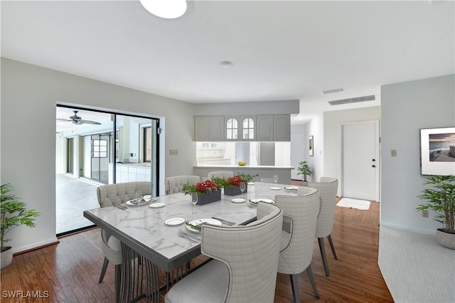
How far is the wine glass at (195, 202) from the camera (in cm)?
183.3
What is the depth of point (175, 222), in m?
1.52
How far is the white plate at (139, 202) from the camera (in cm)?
198.0
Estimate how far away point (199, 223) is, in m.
1.50
